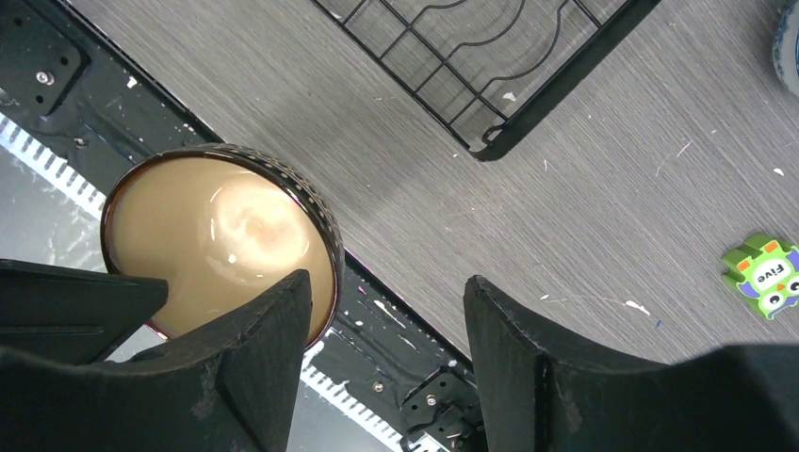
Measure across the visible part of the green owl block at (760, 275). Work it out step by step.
True span ≈ 7.1 cm
Edges: (760, 234), (760, 313)
Span in the image = 313 - 234 = 79 px
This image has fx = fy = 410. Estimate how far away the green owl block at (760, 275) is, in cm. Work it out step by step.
Depth = focal length · true span / span in the image = 410 · 7.1 / 79 = 36.8 cm
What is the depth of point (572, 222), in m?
0.358
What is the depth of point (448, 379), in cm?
40.5
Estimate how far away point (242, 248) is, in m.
0.207
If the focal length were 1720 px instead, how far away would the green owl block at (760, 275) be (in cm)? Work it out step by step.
Depth = focal length · true span / span in the image = 1720 · 7.1 / 79 = 154.6 cm
